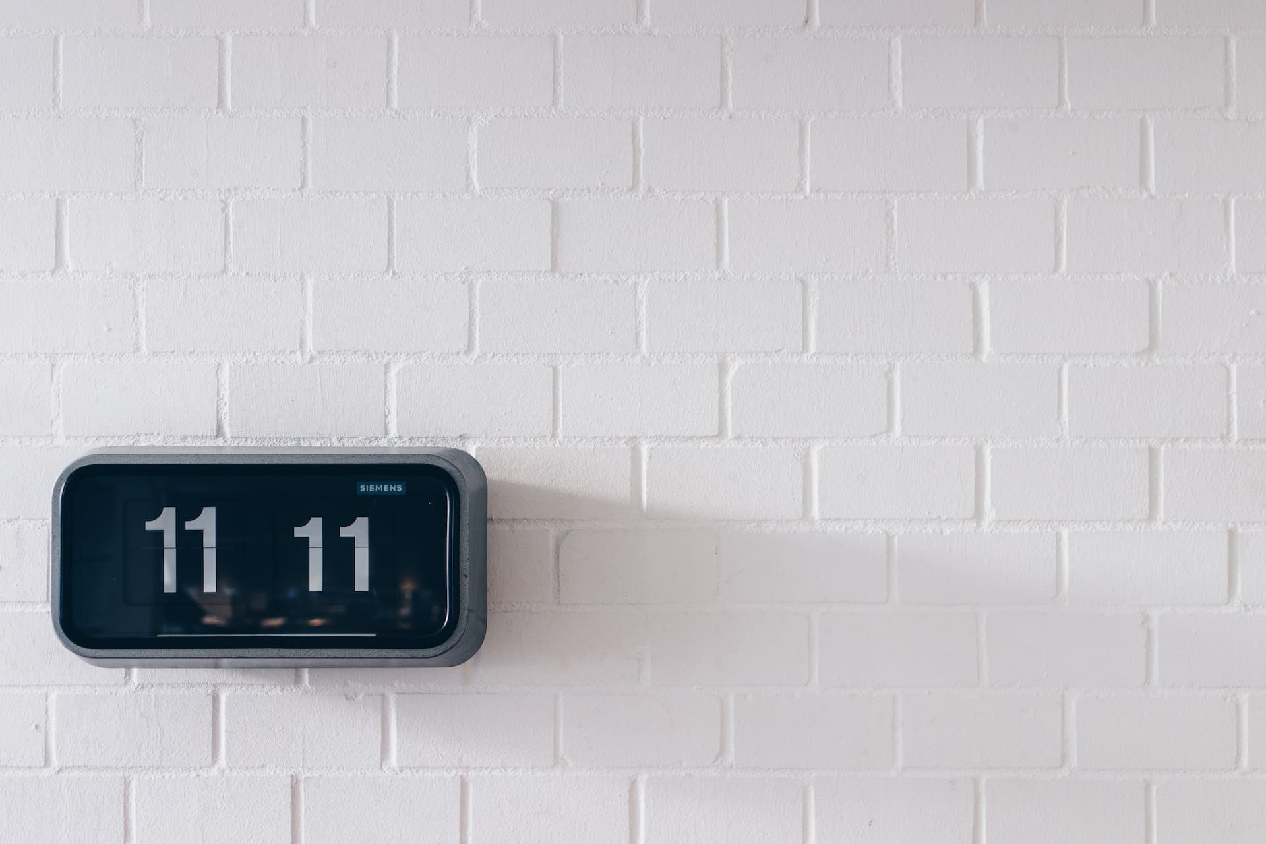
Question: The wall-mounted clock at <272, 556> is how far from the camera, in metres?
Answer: 1.899

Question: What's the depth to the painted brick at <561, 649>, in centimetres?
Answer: 204.5

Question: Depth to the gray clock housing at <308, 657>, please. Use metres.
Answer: 1.887

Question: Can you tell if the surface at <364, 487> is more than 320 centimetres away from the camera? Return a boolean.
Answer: False

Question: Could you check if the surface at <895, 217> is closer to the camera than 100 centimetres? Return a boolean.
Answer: False

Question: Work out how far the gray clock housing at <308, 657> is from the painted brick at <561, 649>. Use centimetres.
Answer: 37.8

